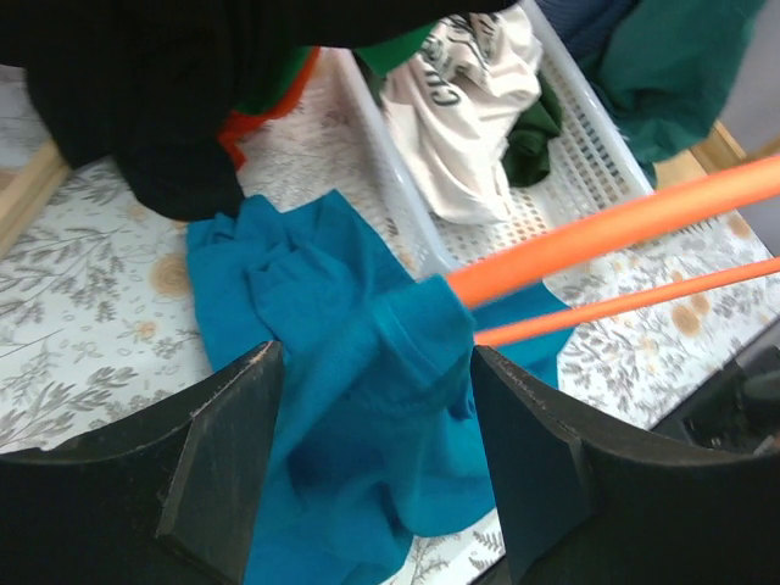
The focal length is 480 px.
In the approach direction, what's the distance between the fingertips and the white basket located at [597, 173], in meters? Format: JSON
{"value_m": 0.343}
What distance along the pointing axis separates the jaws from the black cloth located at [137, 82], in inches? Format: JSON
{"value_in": 10.7}
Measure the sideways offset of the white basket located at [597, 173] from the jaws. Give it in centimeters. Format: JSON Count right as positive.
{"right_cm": 23.0}
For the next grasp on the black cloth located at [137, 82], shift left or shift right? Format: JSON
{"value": "left"}
